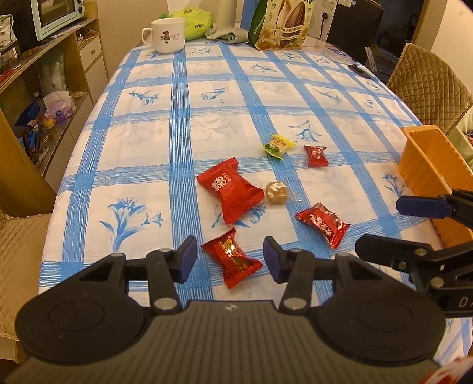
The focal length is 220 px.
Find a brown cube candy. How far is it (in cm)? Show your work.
Pixel: (276, 193)
Edges: (276, 181), (277, 204)
Span in pixels = sqrt((277 - 276)**2 + (204 - 181)**2) = 23 px
Physical span ~ 2.4 cm
Distance from the camera = focal length * physical span / span in pixels = 220 * 2.4 / 23 = 23.0 cm
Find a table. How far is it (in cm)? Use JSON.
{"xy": [206, 97], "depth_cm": 33.3}
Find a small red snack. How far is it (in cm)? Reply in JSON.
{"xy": [231, 258], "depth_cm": 17.1}
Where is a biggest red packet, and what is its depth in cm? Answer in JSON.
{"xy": [230, 189], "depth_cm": 20.3}
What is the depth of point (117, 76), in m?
0.374
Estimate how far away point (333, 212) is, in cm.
22.4
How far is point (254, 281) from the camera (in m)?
0.176
